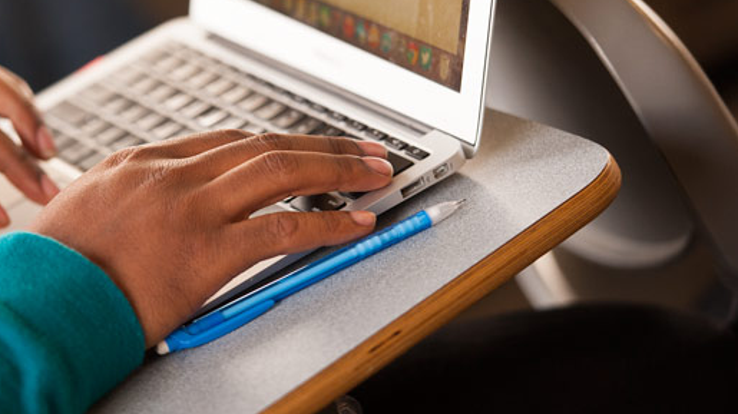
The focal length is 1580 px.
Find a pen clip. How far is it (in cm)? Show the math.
Position in the image: (234, 321)
Edges: (198, 338), (274, 302)
Apparent size = √((274 − 198)² + (338 − 302)²) = 84 px
Physical size ≈ 3.3 cm
Depth = focal length × physical size / apparent size = 1580 × 3.3 / 84 = 62.1 cm
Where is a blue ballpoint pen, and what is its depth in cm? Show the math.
Position in the image: (300, 280)
Edges: (159, 351), (463, 199)
Apparent size = √((463 − 159)² + (351 − 199)²) = 340 px
Physical size ≈ 13.5 cm
Depth = focal length × physical size / apparent size = 1580 × 13.5 / 340 = 62.7 cm
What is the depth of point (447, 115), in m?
0.686
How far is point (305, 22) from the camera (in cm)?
77.0
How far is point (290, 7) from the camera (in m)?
0.780
